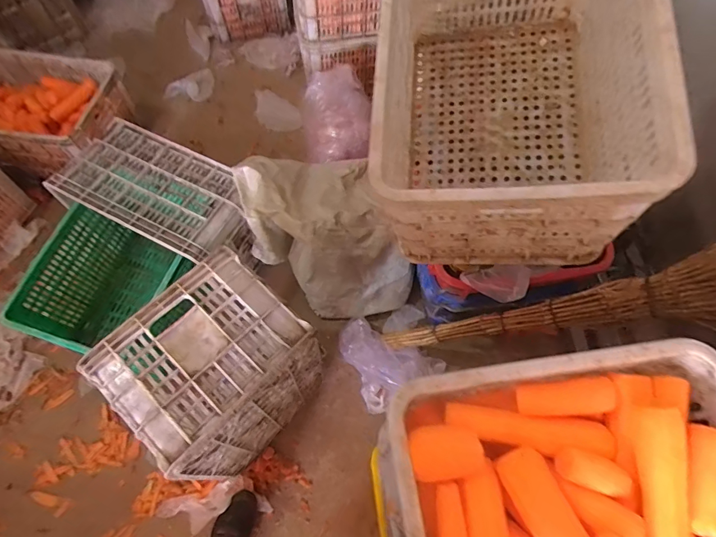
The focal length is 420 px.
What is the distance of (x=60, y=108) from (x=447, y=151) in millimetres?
1193

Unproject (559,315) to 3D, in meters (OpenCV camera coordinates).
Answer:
(0.421, 0.099, 0.885)

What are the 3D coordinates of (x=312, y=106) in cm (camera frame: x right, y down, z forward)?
(-13.8, -49.0, 128.0)

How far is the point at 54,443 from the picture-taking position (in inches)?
43.91

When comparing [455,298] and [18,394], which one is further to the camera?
[18,394]

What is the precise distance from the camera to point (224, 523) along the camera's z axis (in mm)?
1018

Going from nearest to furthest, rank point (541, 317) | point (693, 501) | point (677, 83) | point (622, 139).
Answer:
point (693, 501) < point (677, 83) < point (622, 139) < point (541, 317)

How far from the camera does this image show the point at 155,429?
2.270ft

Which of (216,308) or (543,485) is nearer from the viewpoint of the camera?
(543,485)

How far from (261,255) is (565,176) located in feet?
2.572

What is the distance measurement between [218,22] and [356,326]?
1315 millimetres

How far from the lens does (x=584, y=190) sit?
46.5 cm

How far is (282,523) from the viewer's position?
1.048 metres

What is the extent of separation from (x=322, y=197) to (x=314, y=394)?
0.556 metres

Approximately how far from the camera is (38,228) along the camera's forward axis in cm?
128.3

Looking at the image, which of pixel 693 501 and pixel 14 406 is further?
pixel 14 406

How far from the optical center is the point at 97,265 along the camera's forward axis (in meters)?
1.222

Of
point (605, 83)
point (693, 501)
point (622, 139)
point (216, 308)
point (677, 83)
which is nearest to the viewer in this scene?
point (693, 501)

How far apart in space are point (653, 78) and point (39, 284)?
1.313 meters

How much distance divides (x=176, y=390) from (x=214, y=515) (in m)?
0.498

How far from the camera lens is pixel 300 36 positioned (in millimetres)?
1370

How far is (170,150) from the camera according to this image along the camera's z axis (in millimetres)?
1082

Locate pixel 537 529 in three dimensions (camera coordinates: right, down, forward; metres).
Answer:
(0.166, 0.241, 0.391)
